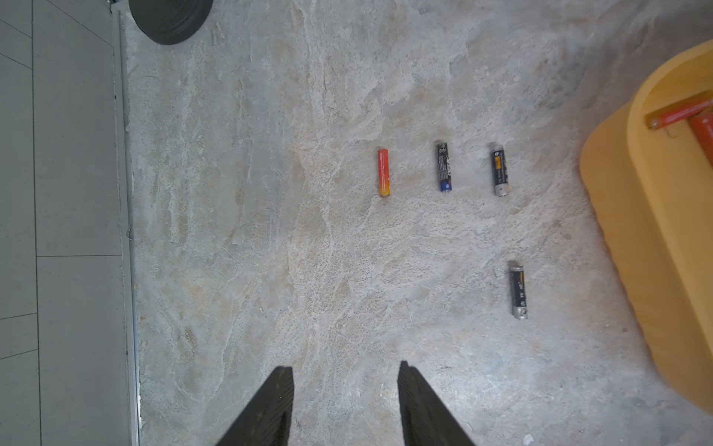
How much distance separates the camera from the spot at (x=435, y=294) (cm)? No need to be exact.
I'd estimate 23 centimetres.
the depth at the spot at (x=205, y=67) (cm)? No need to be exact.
Close to 30 centimetres.
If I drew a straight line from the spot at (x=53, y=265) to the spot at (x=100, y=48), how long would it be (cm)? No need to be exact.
Straight line: 28 centimetres.
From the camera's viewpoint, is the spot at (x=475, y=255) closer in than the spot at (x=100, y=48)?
yes
